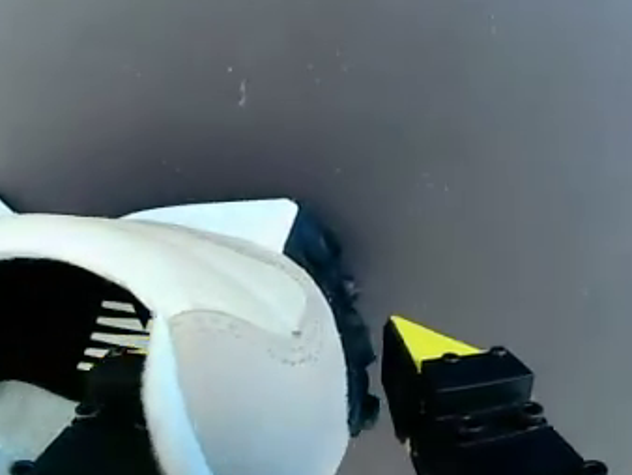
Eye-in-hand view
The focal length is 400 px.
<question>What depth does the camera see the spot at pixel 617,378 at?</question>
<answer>17.5 cm.</answer>
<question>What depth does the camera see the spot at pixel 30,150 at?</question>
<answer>15.0 cm.</answer>
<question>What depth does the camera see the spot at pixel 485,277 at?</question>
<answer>16.5 cm.</answer>
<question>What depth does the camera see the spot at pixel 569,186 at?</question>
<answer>16.5 cm.</answer>
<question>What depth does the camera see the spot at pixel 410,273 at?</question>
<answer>16.3 cm.</answer>
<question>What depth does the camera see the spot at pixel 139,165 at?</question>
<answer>15.4 cm.</answer>
